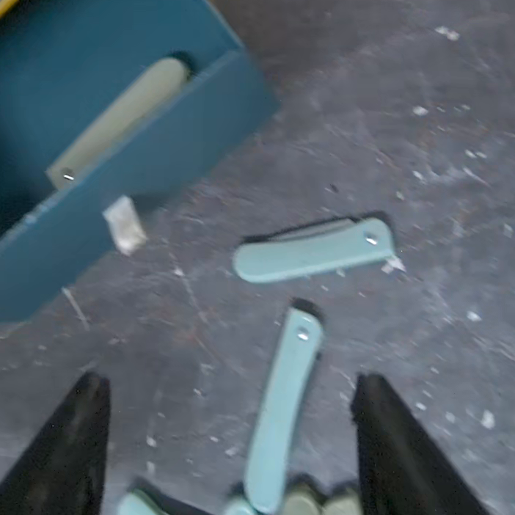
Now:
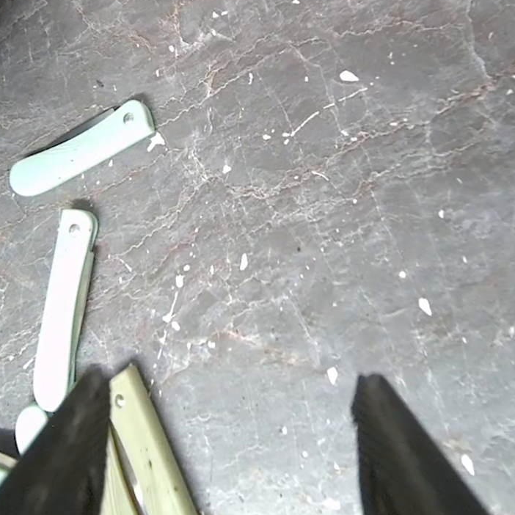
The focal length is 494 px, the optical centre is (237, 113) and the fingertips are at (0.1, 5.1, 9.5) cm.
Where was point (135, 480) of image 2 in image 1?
out of view
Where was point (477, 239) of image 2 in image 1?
out of view
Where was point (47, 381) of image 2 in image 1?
[261, 480]
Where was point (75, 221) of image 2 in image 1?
[304, 325]
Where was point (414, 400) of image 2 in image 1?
out of view
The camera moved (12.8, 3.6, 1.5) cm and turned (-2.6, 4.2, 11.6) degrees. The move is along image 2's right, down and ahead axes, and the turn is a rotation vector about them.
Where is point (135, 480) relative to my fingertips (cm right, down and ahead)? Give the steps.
In image 1: out of view, so can't triangulate
Depth by eye ~ 23.2 cm
Right of the camera ~ -4.8 cm
Down from the camera ~ 16.1 cm
From the fingertips = (right, down, depth) - fingertips = (-4.8, 16.1, 23.2) - (0.1, 5.1, 9.5) = (-4.9, 11.0, 13.7) cm
Would the fingertips close on that exact spot? no
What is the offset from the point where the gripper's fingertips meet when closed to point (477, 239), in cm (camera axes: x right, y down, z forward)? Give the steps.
In image 1: out of view, so can't triangulate
Depth by eye ~ 21.3 cm
Right of the camera ~ 10.4 cm
Down from the camera ~ 5.1 cm
From the fingertips = (right, down, depth) - fingertips = (10.4, 5.1, 21.3) - (0.1, 5.1, 9.5) = (10.3, 0.0, 11.8) cm
Would the fingertips close on that exact spot? no
